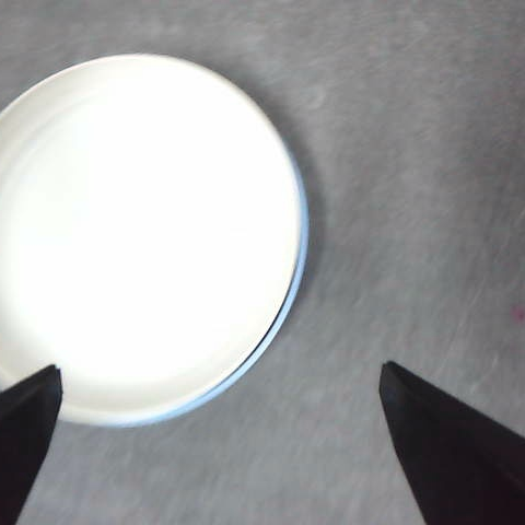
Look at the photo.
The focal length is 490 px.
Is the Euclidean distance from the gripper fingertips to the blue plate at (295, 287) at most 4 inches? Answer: no
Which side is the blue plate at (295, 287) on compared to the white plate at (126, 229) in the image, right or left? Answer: right
